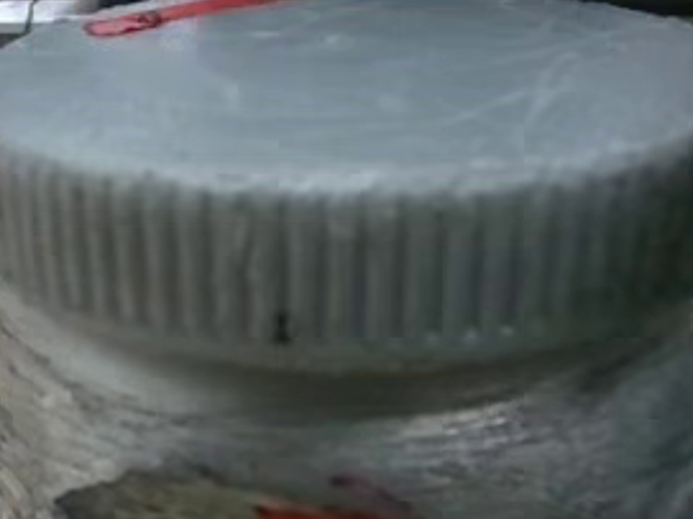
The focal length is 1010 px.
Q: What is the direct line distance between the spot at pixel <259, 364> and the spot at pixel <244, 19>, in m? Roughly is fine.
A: 0.05m
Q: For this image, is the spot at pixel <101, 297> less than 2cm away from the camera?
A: no
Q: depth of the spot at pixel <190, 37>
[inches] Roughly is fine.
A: 3in
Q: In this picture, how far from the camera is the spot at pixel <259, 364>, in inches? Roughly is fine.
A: 2in
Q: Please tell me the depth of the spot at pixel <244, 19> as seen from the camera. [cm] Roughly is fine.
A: 9cm
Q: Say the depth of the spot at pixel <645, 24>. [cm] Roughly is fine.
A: 8cm
